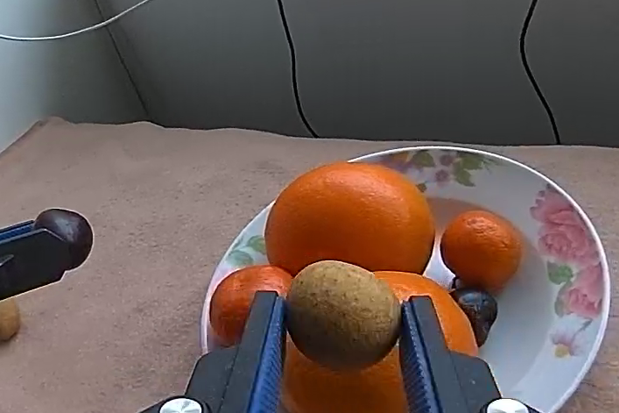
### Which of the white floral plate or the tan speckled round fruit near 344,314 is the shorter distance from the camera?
The tan speckled round fruit.

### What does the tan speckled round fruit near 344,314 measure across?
2.5 centimeters.

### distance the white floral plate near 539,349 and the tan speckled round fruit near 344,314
12.3 centimeters.

